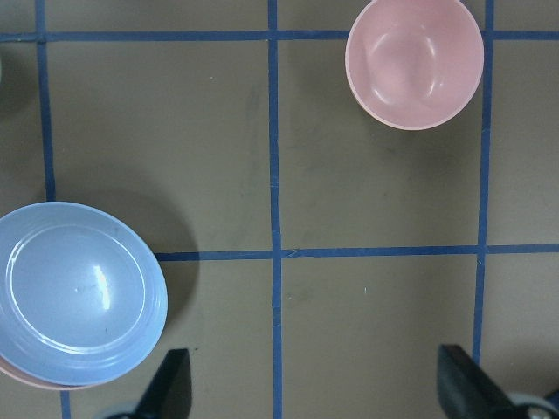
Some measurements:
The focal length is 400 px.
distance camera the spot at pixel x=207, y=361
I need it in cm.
Roughly 47.2 cm.
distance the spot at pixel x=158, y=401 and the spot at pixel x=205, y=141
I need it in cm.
Roughly 36.2 cm.
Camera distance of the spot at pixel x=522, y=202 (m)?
Roughly 0.472 m.
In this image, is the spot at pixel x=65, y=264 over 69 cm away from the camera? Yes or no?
No.
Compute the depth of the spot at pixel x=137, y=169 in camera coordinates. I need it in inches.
Roughly 17.6 in.
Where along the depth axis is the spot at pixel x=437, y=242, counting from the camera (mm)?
Roughly 471 mm.
